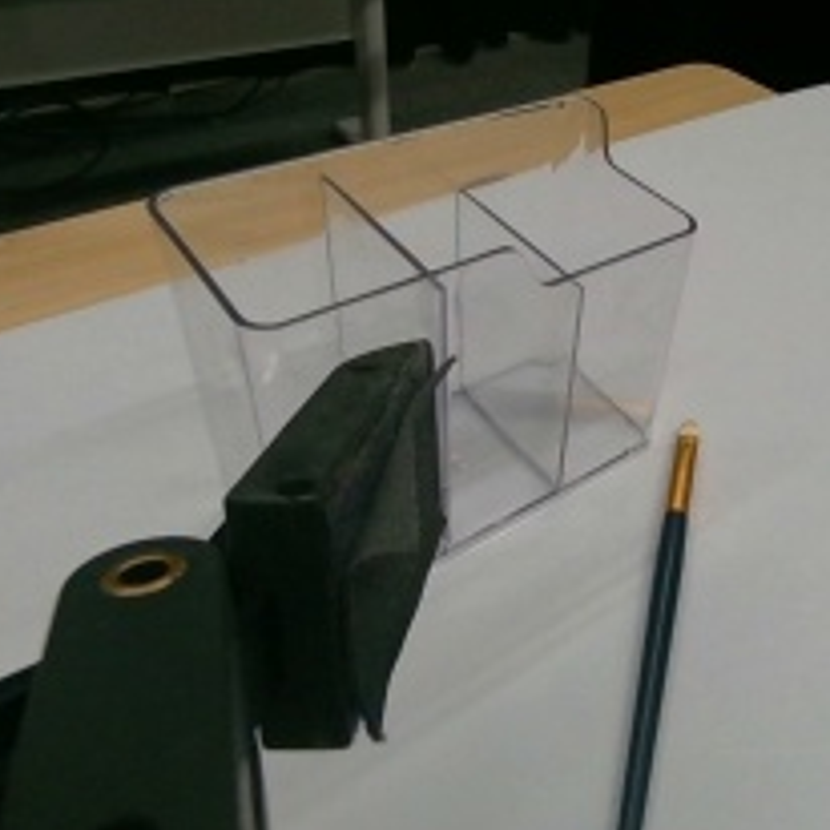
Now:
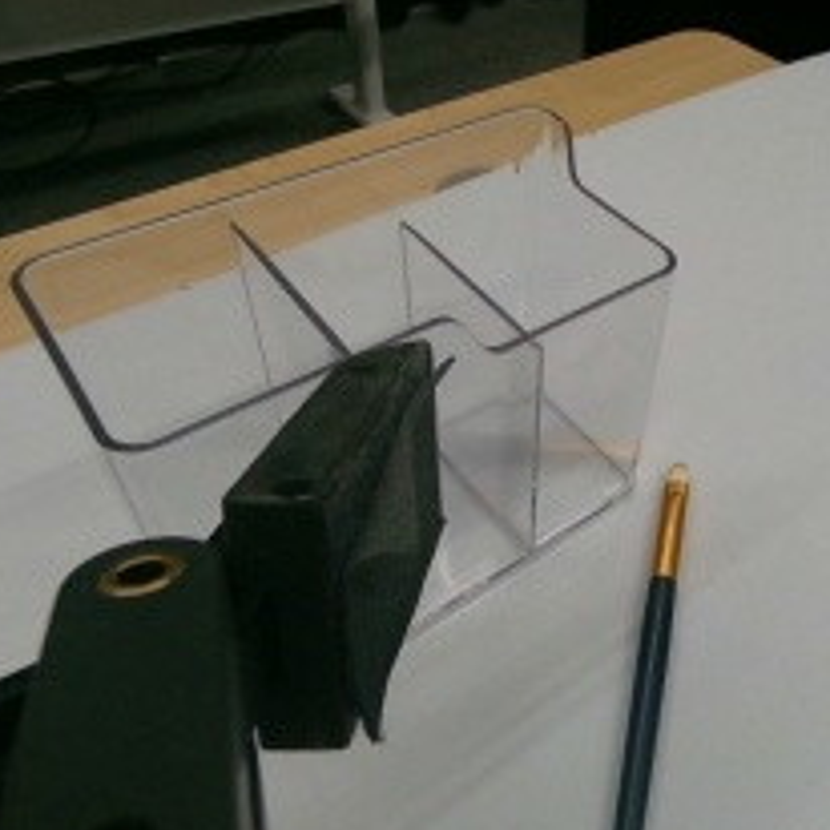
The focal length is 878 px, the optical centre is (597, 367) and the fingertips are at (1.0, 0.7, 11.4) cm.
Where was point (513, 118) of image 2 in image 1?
[557, 106]
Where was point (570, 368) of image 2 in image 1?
[596, 333]
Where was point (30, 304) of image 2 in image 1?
[168, 226]
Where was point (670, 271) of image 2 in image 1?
[691, 233]
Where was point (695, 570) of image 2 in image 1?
[704, 508]
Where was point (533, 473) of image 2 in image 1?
[564, 419]
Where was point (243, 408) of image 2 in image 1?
[345, 305]
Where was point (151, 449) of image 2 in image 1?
[275, 329]
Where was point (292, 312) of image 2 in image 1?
[373, 240]
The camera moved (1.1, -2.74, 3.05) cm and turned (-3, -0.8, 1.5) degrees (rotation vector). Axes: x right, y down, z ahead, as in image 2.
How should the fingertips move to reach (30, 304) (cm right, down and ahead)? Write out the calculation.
Same point in image 1: (168, 226)
Lens distortion: small
With the camera's turn undone = (168, 226) rotated by (3, 0.8, -1.5) degrees = (175, 191)
Disparity in x = 175 - 30 = 145 px
Pixels from centre = 175 - 597 = -422 px
Depth = (focal length * move right - pixels from centre * move ahead) / disparity = (878 * 1.1 - (-422) * 3.05) / 145 = (965.8 - (-1287.1)) / 145 = 2252.9 / 145 = 15.5 cm
Right of the camera = (x - centre x) * depth / focal length = (30 - 597) * 15.5 / 878 = -10.0 cm
Down from the camera = (y - centre y) * depth / focal length = (304 - 367) * 15.5 / 878 = -1.1 cm
From the fingertips = (right, down, depth) - fingertips = (-10.0, -1.1, 15.5) - (1.0, 0.7, 11.4) = (-11.0, -1.8, 4.1) cm
Between the fingers? no
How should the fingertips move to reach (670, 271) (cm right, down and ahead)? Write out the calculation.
Same point in image 1: (691, 233)
Lens distortion: small
With the camera's turn undone = (691, 233) rotated by (3, 0.8, -1.5) degrees = (700, 183)
Disparity in y = 183 - 271 = -88 px
Pixels from centre = 183 - 367 = -184 px
Depth = (focal length * move down - pixels from centre * move ahead) / disparity = (878 * (-2.74) - (-184) * 3.05) / (-88) = (-2405.72 - (-561.2)) / (-88) = -1844.52 / (-88) = 21.0 cm
Right of the camera = (x - centre x) * depth / focal length = (670 - 597) * 21.0 / 878 = 1.7 cm
Down from the camera = (y - centre y) * depth / focal length = (271 - 367) * 21.0 / 878 = -2.3 cm
From the fingertips = (right, down, depth) - fingertips = (1.7, -2.3, 21.0) - (1.0, 0.7, 11.4) = (0.7, -3.0, 9.6) cm
Between the fingers? no
